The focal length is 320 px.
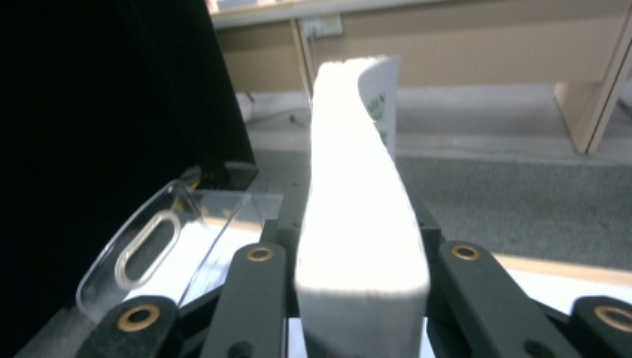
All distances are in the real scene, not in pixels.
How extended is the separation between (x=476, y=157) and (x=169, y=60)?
4.490 feet

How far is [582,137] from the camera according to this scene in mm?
1356

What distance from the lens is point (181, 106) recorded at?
52.30 inches

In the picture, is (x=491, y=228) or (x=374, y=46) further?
(x=374, y=46)

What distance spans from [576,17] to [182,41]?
1368mm

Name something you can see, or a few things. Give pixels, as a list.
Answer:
- thick white-edged book (358, 185)

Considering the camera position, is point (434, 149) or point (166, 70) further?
point (434, 149)

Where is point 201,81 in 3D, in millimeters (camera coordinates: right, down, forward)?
(-448, -396, 1281)

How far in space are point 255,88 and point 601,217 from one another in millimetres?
1568

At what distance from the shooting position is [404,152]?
1.61 metres

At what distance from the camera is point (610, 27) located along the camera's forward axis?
1074mm

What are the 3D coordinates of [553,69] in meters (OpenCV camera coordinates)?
(0.900, -0.421, 1.210)

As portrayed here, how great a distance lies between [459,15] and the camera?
1186 mm

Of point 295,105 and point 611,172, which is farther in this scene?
point 295,105

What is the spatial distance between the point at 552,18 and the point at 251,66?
1.25 metres

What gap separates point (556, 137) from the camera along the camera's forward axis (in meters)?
1.49

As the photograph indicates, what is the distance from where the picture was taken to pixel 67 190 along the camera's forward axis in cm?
108.2

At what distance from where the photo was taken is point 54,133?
102.1 cm
